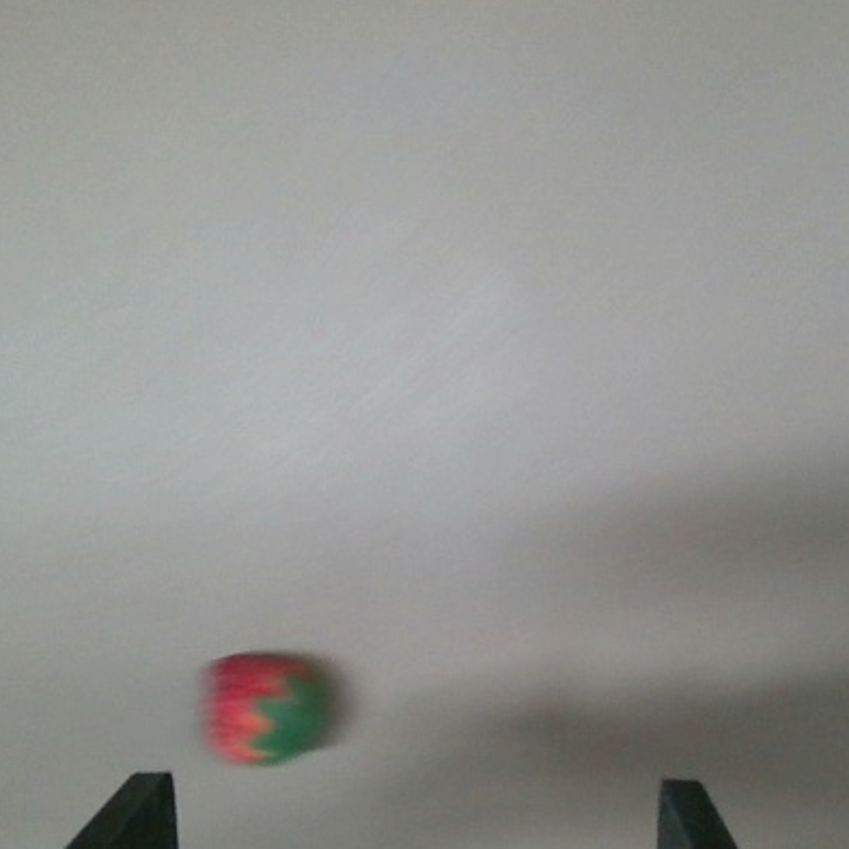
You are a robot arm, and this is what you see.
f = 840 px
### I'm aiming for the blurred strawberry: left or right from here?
Left.

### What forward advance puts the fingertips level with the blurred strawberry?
Approx. 4 inches.

